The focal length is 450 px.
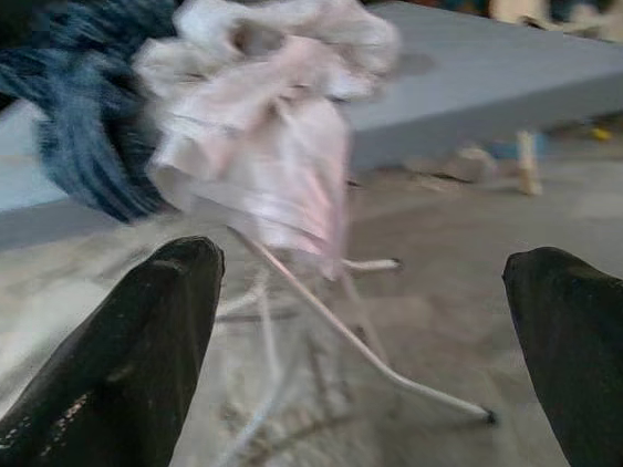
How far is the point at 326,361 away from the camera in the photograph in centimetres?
108.3

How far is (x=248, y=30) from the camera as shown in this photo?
1.498 feet

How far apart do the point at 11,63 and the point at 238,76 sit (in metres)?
0.28

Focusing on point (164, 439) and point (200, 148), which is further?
point (200, 148)

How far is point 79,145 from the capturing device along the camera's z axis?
0.36 m

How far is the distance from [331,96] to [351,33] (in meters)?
0.10

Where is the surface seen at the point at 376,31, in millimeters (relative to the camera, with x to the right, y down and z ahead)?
(74, -229, 508)

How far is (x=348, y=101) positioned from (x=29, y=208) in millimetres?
311

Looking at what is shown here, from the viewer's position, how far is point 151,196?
0.39m

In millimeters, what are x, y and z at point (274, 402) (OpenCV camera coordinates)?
(-82, 381, 1007)

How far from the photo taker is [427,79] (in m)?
0.50

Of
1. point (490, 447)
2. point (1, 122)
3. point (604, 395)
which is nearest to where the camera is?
point (604, 395)

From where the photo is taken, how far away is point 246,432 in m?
0.94

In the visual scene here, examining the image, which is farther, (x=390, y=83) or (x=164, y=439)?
(x=390, y=83)

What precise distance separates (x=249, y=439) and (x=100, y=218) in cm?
71.1

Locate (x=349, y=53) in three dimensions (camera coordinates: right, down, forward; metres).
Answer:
(0.043, -0.204, 0.509)

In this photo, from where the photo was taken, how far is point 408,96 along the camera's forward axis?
0.46m

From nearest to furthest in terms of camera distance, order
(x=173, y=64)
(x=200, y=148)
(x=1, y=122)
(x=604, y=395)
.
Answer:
(x=604, y=395)
(x=200, y=148)
(x=173, y=64)
(x=1, y=122)

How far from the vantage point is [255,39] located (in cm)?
46.3

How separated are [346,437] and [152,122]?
0.75 m

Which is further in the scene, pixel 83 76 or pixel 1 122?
pixel 1 122

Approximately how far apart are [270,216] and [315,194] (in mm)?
45

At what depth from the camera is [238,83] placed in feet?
1.39
